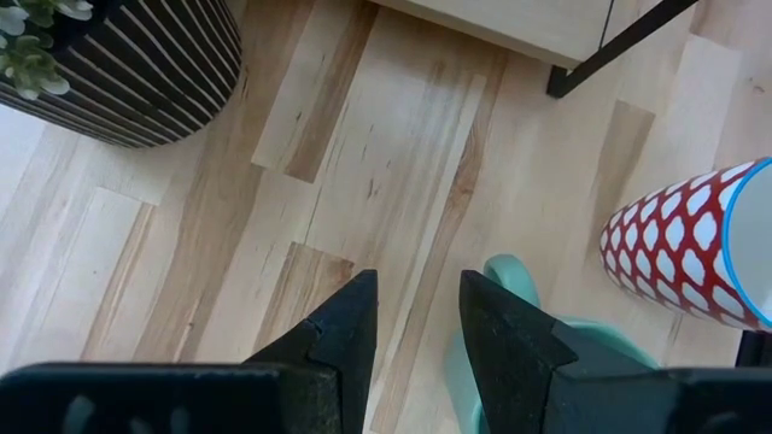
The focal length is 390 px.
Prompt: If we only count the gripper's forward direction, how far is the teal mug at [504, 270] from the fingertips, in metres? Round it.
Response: 0.07 m more.

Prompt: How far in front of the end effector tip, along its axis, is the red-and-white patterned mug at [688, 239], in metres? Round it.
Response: Something like 0.07 m.

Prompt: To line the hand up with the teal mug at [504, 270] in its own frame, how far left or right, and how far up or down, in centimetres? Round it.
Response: Shift 5 cm right and 3 cm down.

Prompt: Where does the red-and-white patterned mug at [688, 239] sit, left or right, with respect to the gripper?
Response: Right, that's it.

